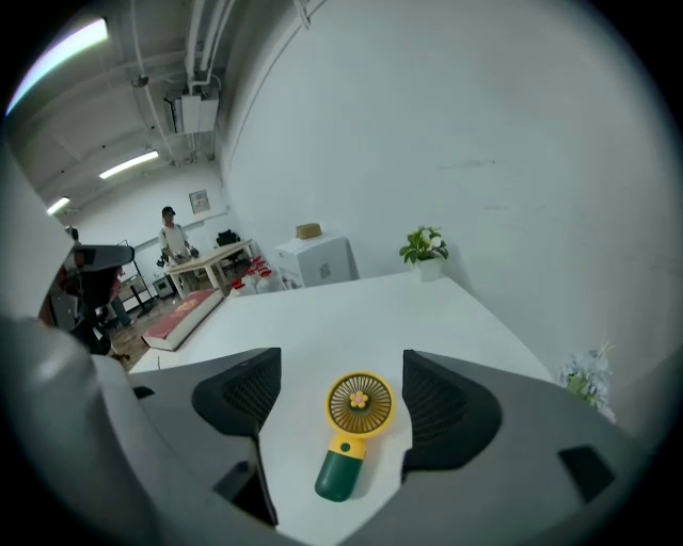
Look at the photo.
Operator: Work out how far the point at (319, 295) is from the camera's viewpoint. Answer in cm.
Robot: 45.7 cm.
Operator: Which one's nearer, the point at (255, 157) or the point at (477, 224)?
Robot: The point at (477, 224).
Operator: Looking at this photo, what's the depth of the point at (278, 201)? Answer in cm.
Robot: 125.6 cm.
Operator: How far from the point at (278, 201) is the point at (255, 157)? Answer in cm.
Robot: 61.9 cm.
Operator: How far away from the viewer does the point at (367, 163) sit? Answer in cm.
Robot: 54.4 cm.
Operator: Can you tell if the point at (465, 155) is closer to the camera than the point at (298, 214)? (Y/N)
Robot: Y.
